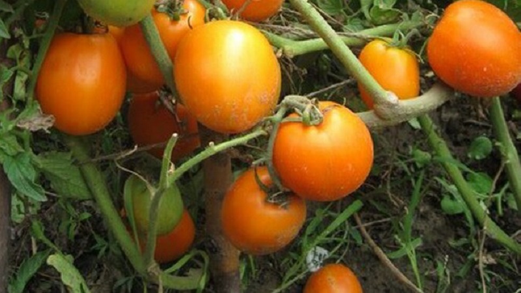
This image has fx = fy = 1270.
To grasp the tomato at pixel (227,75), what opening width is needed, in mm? 62 mm
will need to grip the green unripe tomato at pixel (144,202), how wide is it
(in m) 0.044 m
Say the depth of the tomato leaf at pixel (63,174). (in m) 0.837 m
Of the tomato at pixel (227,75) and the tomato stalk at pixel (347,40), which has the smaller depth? the tomato
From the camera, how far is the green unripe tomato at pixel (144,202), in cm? 85.8 cm
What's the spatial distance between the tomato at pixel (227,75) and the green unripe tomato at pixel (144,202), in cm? 13.8 cm
